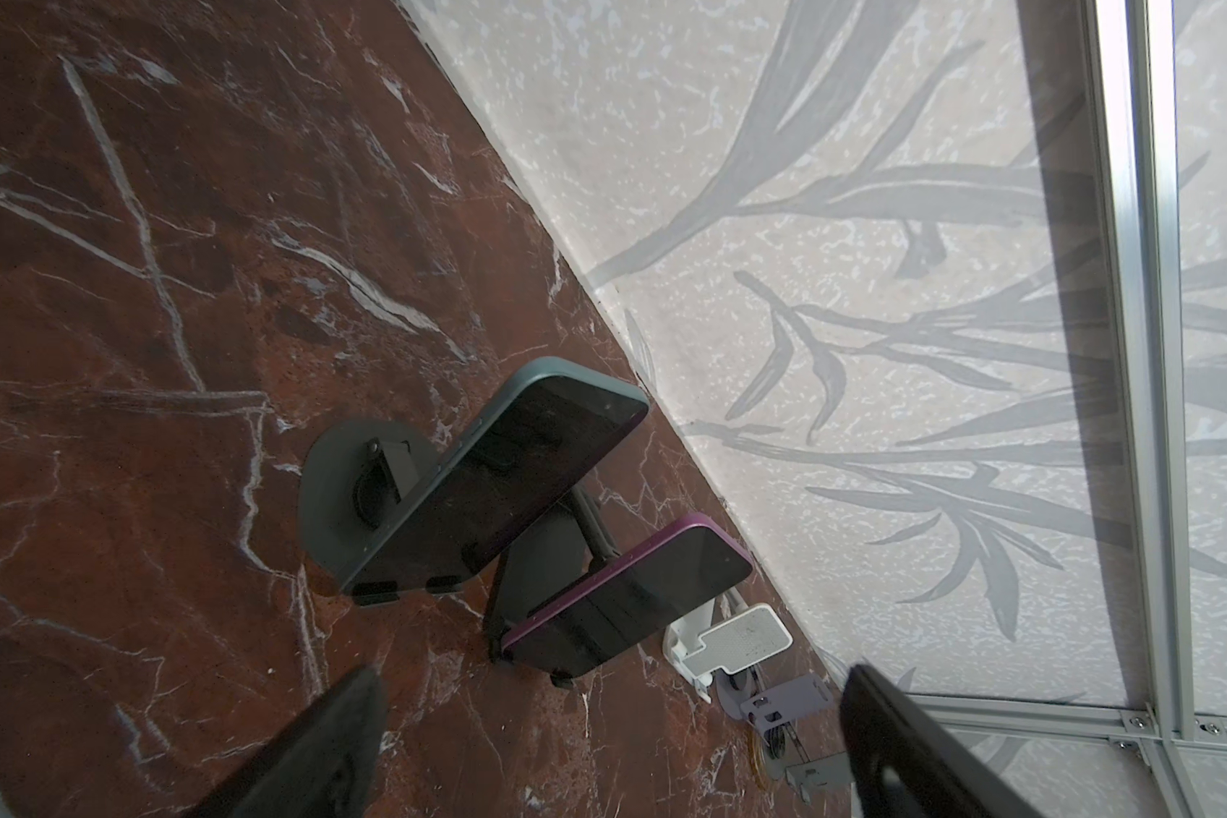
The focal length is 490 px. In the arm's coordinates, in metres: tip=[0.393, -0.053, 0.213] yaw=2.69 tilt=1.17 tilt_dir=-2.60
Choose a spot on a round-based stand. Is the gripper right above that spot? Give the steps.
Round-based stand: pixel (366, 462)
Spot straight below the gripper: (231, 674)
Offset right in the picture ≈ 0.037 m
Offset up in the picture ≈ 0.097 m
Picture right, in the arm's axes = (cos(yaw), sin(yaw)) = (cos(2.69), sin(2.69)) = (-0.900, 0.436)
Picture up, in the arm's axes = (-sin(yaw), cos(yaw)) = (-0.436, -0.900)
Move = offset right × picture right + offset up × picture up = 0.037 × (-0.900, 0.436) + 0.097 × (-0.436, -0.900) = (-0.076, -0.071) m
New position = tip + move = (0.393, -0.053) + (-0.076, -0.071) = (0.317, -0.124) m
Distance to move = √((-0.076)² + (-0.071)²) = 0.104 m
Lined up (within 0.02 m)? 0.104 ≥ 0.02, so no
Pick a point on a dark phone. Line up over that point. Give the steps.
Dark phone: pixel (565, 411)
Spot straight below the gripper: (231, 674)
Offset right in the picture ≈ 0.034 m
Offset up in the picture ≈ 0.082 m
Picture right, in the arm's axes = (cos(yaw), sin(yaw)) = (cos(2.69), sin(2.69)) = (-0.900, 0.436)
Picture up, in the arm's axes = (-sin(yaw), cos(yaw)) = (-0.436, -0.900)
Move = offset right × picture right + offset up × picture up = 0.034 × (-0.900, 0.436) + 0.082 × (-0.436, -0.900) = (-0.066, -0.059) m
New position = tip + move = (0.393, -0.053) + (-0.066, -0.059) = (0.327, -0.112) m
Distance to move = √((-0.066)² + (-0.059)²) = 0.089 m
Lined up to begin with (within 0.02 m)? 0.089 ≥ 0.02, so no
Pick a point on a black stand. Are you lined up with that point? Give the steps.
Black stand: pixel (545, 558)
Spot straight below the gripper: (231, 674)
Offset right in the picture ≈ 0.171 m
Offset up in the picture ≈ 0.064 m
Picture right, in the arm's axes = (cos(yaw), sin(yaw)) = (cos(2.69), sin(2.69)) = (-0.900, 0.436)
Picture up, in the arm's axes = (-sin(yaw), cos(yaw)) = (-0.436, -0.900)
Move = offset right × picture right + offset up × picture up = 0.171 × (-0.900, 0.436) + 0.064 × (-0.436, -0.900) = (-0.182, 0.017) m
New position = tip + move = (0.393, -0.053) + (-0.182, 0.017) = (0.211, -0.036) m
Distance to move = √((-0.182)² + 0.017²) = 0.183 m
Lined up (within 0.02 m)? 0.183 ≥ 0.02, so no
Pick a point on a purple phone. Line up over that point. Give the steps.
Purple phone: pixel (690, 561)
Spot straight below the gripper: (231, 674)
Offset right in the picture ≈ 0.157 m
Offset up in the picture ≈ 0.048 m
Picture right, in the arm's axes = (cos(yaw), sin(yaw)) = (cos(2.69), sin(2.69)) = (-0.900, 0.436)
Picture up, in the arm's axes = (-sin(yaw), cos(yaw)) = (-0.436, -0.900)
Move = offset right × picture right + offset up × picture up = 0.157 × (-0.900, 0.436) + 0.048 × (-0.436, -0.900) = (-0.162, 0.025) m
New position = tip + move = (0.393, -0.053) + (-0.162, 0.025) = (0.231, -0.028) m
Distance to move = √((-0.162)² + 0.025²) = 0.164 m
Lined up to begin with (within 0.02 m)? 0.164 ≥ 0.02, so no
